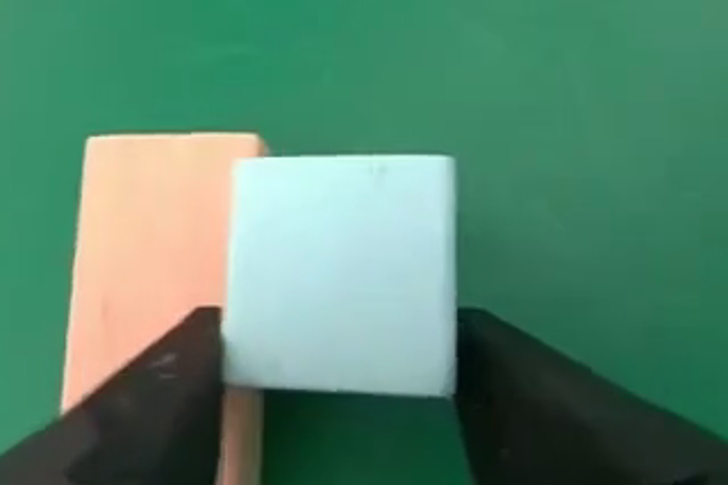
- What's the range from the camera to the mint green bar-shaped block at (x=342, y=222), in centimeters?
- 9.5 centimeters
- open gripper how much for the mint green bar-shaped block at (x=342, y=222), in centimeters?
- 2.9 centimeters
